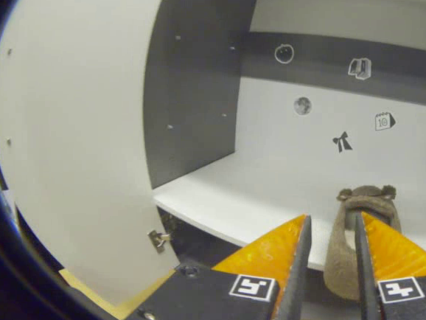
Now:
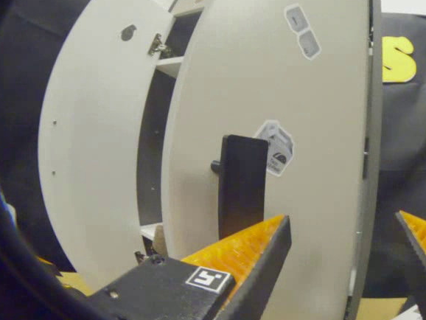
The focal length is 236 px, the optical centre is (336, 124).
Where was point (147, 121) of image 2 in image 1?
[166, 22]
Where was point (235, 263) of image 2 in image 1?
on the gripper
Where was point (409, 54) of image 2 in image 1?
out of view
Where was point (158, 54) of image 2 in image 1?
out of view
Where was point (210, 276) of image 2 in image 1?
on the gripper
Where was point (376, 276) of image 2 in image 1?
out of view
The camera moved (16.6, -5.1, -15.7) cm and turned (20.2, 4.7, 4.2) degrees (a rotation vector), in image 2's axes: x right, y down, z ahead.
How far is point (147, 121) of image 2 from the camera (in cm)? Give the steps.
Match in image 1: (166, 22)
Lens distortion: too large to triangulate
Depth ≈ 42.4 cm
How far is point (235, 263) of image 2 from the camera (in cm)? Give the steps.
Match in image 1: it moves with the camera, so can't triangulate
Depth ≈ 8.5 cm
